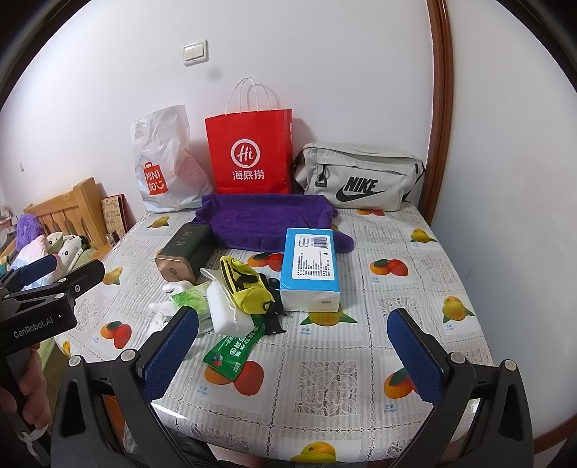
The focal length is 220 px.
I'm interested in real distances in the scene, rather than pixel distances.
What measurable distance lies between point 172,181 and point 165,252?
0.275 meters

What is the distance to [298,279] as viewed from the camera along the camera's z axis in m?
0.327

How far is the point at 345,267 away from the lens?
42.8 centimetres

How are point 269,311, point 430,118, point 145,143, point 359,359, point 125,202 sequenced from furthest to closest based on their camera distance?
point 125,202
point 430,118
point 145,143
point 269,311
point 359,359

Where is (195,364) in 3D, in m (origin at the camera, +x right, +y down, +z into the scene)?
(-0.141, 0.173, 0.264)

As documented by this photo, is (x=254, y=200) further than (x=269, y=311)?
Yes

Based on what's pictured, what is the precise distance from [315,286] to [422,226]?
418 mm

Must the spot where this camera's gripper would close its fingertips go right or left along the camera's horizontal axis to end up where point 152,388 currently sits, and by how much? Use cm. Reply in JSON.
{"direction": "left", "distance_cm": 5.3}

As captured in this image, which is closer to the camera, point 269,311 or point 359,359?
point 359,359

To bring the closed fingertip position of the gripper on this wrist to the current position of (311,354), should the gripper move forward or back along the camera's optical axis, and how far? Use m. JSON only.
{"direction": "forward", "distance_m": 0.154}

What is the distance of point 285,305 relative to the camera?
33.7cm

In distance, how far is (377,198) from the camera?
586 millimetres

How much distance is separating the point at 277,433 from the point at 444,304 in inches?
13.74

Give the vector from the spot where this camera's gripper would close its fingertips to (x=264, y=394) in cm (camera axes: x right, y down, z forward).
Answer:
(-3.8, 15.4, 10.4)

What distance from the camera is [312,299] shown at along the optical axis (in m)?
0.324

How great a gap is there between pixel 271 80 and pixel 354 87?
258 mm

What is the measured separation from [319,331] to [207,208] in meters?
0.453

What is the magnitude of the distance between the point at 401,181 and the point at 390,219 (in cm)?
11.8

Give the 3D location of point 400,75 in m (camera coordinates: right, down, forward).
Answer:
(0.342, -0.538, 0.491)

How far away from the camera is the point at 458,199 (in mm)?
543

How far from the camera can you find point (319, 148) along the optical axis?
0.566 m

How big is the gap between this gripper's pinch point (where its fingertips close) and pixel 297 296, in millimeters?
196

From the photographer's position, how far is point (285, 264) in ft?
1.164

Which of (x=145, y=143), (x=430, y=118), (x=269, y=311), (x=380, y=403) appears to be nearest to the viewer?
(x=380, y=403)

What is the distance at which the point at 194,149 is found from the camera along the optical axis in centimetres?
68.0

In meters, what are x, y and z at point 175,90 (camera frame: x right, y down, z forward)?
(-0.409, -0.534, 0.549)

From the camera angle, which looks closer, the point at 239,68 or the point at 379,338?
the point at 379,338
